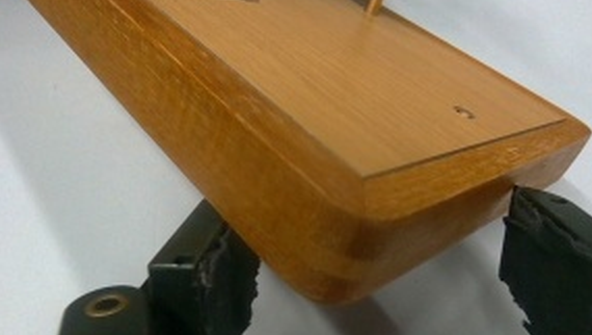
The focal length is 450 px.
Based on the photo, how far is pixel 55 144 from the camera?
0.531 ft

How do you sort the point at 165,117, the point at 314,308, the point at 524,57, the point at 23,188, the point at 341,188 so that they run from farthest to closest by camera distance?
the point at 524,57, the point at 23,188, the point at 314,308, the point at 165,117, the point at 341,188

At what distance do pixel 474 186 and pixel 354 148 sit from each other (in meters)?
0.022

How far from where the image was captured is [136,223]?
14.4 centimetres

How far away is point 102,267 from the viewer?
0.134 meters

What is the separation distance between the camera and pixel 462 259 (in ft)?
0.460

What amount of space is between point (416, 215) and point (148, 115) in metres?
0.052

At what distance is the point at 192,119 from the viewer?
0.248 ft

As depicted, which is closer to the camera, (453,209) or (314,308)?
(453,209)

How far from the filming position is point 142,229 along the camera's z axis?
14.2 centimetres

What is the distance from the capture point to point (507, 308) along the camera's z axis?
130mm

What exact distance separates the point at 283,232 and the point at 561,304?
48 millimetres

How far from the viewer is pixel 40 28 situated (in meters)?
0.201

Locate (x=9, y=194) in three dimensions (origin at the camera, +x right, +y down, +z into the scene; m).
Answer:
(-0.089, 0.009, 0.148)

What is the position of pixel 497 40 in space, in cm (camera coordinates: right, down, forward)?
(10.0, -6.3, 22.0)

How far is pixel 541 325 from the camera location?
0.076m

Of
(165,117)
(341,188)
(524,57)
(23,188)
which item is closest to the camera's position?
(341,188)

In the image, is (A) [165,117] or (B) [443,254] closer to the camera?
(A) [165,117]

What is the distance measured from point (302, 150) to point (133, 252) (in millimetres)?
91

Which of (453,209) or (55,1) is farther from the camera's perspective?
(55,1)

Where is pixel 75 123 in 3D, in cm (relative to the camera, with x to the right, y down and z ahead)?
(-7.8, -1.5, 16.9)

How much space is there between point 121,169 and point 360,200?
11.8 cm

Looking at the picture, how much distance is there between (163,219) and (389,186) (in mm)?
98
